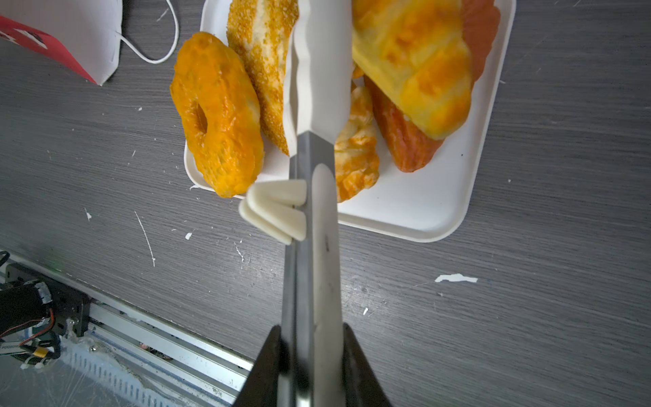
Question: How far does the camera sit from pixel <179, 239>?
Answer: It's roughly 30.1 cm from the lens.

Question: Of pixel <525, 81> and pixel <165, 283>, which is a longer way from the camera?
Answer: Pixel <165, 283> is farther.

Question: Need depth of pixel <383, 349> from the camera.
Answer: Pixel <383, 349> sits about 23.1 cm away.

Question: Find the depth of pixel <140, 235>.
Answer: The depth is 32.0 cm.

